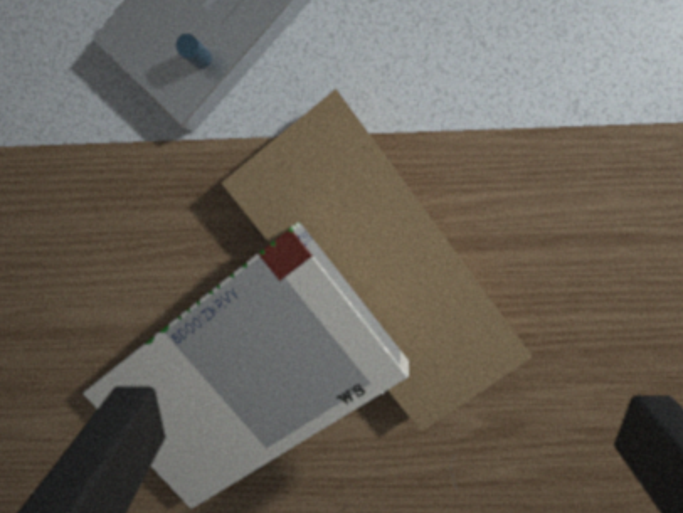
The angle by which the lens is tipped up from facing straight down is 9°.
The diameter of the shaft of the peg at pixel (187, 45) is 0.8 centimetres.
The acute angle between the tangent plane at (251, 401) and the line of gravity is 82°.
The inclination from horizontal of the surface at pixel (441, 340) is 0°.
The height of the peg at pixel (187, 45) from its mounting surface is 1.2 centimetres.
